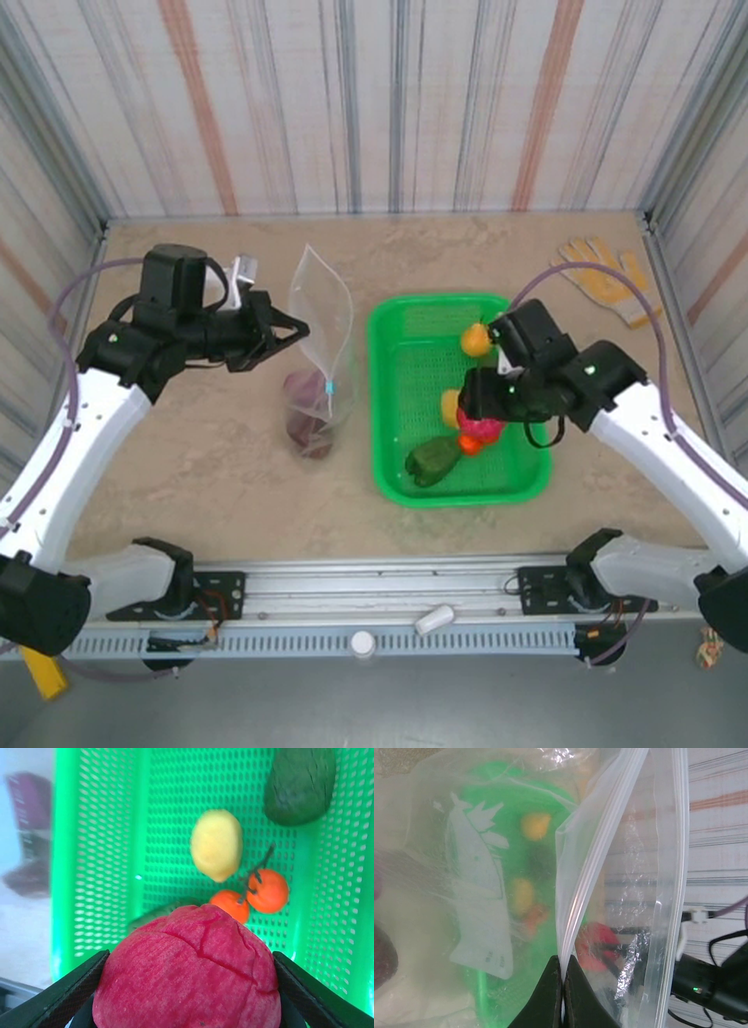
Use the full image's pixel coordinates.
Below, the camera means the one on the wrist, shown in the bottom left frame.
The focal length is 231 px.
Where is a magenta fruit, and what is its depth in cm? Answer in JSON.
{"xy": [187, 973], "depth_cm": 7.8}
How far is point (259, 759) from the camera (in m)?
0.240
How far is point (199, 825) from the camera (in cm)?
22.1
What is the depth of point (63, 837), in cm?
20.8
